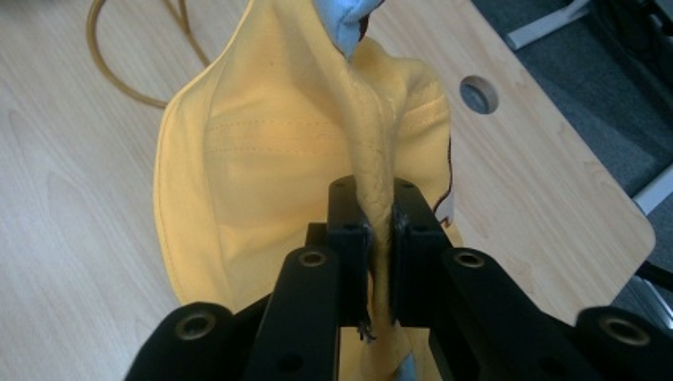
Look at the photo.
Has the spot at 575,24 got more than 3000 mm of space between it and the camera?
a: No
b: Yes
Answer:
a
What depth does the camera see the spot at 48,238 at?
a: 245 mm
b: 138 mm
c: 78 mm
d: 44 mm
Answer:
a
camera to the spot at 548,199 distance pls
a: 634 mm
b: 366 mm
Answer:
b
